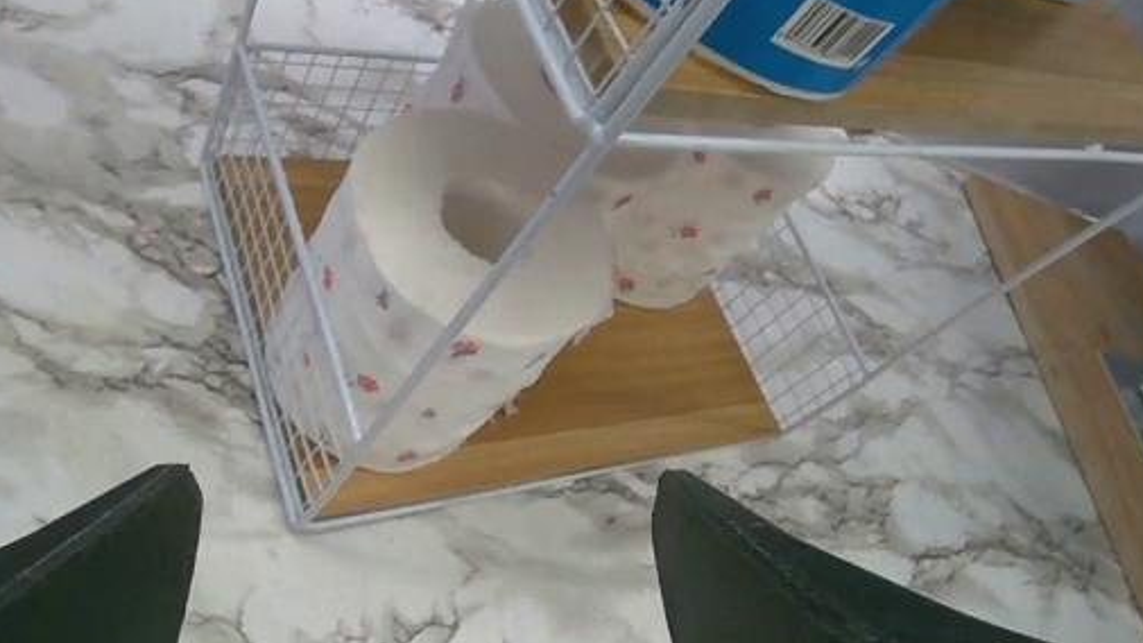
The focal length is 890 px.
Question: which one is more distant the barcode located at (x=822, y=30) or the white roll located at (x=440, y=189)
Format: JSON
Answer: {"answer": "white roll"}

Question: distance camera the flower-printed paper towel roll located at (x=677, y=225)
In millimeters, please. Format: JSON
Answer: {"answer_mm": 456}

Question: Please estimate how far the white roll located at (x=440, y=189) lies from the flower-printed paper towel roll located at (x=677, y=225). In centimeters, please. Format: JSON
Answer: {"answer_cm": 17.8}

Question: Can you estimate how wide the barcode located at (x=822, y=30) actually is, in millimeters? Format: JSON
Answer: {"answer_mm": 12}

